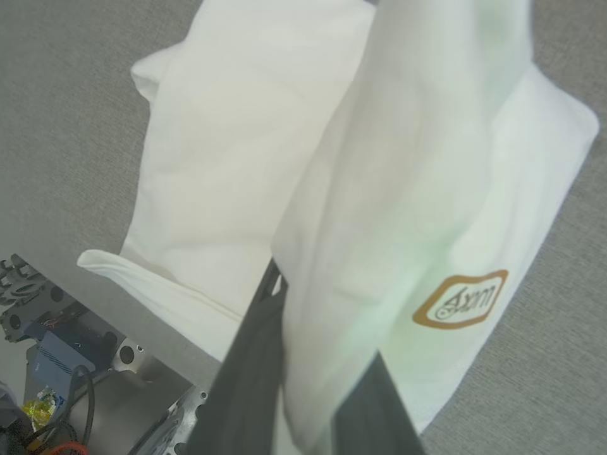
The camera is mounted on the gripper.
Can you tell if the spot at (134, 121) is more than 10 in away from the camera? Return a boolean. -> False
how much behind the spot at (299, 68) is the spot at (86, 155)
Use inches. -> Around 1.8 in
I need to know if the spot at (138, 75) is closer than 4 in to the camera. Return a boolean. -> False
